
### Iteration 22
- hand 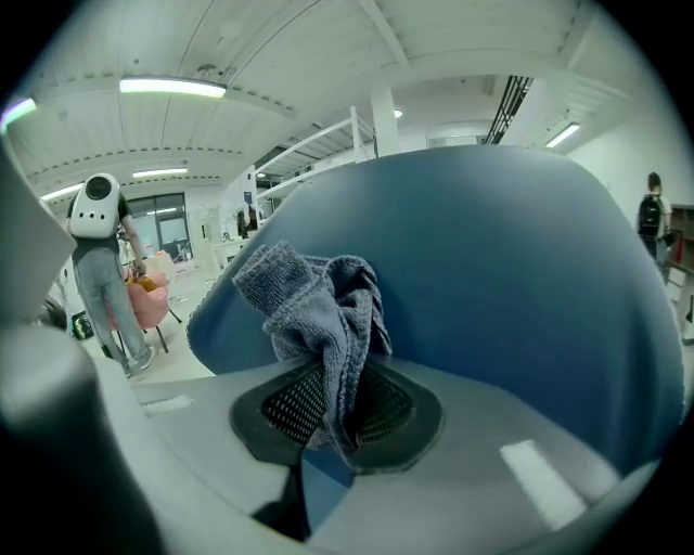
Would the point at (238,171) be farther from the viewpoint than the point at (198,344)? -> yes
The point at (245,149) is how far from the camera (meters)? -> 2.87
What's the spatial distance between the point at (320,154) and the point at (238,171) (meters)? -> 3.36

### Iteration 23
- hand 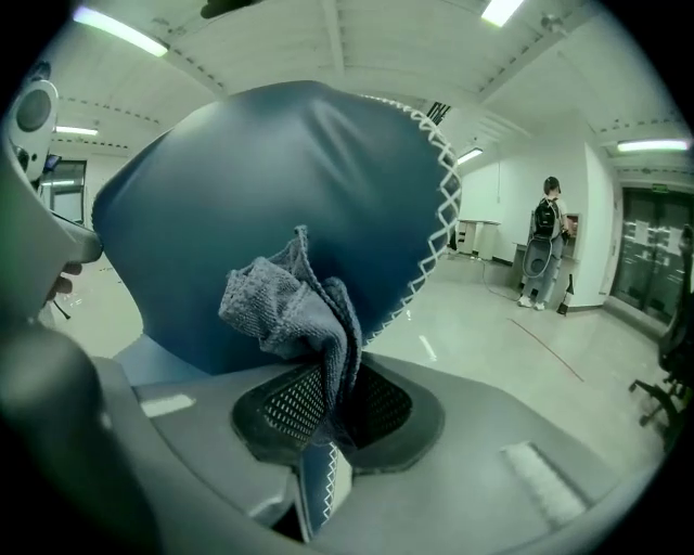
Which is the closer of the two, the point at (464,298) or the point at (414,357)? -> point at (414,357)
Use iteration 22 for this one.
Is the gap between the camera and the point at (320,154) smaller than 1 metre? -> no
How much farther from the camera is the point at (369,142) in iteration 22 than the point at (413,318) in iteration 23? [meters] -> 0.56
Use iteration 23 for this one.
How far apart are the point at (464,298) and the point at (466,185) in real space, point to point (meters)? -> 3.45
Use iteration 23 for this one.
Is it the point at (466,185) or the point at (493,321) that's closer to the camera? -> point at (493,321)
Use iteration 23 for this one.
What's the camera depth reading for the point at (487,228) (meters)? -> 2.47
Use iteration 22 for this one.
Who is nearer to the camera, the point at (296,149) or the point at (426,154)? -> point at (426,154)
